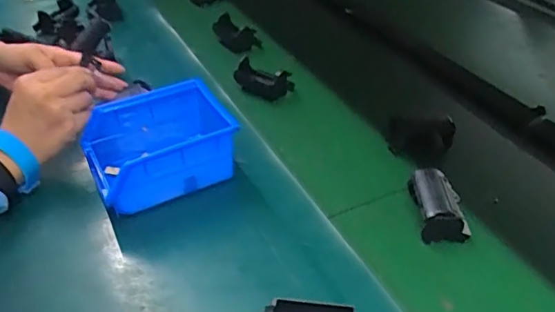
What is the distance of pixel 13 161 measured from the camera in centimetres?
51.3

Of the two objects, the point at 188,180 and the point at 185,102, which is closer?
the point at 188,180

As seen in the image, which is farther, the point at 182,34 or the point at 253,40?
the point at 182,34

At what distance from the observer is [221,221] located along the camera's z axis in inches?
20.19

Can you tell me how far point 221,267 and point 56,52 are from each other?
0.361 meters

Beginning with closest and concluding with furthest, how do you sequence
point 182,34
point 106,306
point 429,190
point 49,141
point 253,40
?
1. point 106,306
2. point 429,190
3. point 49,141
4. point 253,40
5. point 182,34

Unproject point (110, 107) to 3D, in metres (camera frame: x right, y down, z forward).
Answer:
(-0.177, -0.052, 0.542)

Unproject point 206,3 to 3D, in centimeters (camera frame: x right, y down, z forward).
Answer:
(-13.5, -29.0, 97.2)

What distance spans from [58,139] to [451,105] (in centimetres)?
44.3

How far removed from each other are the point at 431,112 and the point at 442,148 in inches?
1.72

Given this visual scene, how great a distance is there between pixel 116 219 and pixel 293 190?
173 millimetres

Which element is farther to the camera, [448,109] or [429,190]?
[448,109]

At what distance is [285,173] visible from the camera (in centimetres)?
51.9

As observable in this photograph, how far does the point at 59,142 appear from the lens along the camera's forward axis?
1.773ft

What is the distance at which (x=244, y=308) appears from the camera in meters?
0.430

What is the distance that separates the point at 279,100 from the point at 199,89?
141 millimetres

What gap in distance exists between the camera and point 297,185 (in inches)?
19.96

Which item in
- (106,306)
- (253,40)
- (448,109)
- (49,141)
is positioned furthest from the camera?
(253,40)

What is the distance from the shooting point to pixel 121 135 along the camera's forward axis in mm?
550

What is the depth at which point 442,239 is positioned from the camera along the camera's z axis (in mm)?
482

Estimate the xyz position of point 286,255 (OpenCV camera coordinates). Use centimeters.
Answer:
(0.8, 9.0, 46.3)

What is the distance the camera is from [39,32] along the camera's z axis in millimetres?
869

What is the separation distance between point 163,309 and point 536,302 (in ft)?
1.043
